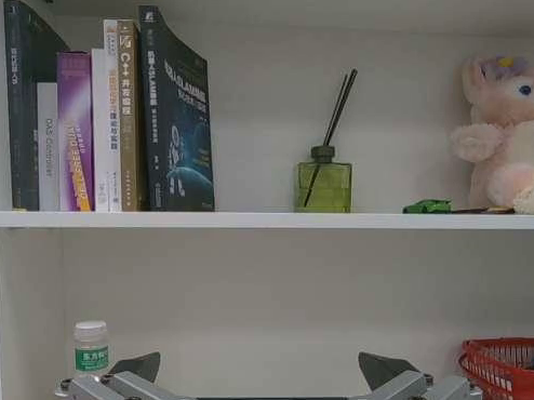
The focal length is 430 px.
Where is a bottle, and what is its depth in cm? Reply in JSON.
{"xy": [321, 181], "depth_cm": 71.9}
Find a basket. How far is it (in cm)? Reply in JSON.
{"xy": [494, 362], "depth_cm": 68.4}
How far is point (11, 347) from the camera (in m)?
0.531
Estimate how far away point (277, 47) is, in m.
0.721
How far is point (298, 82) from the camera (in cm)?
73.2
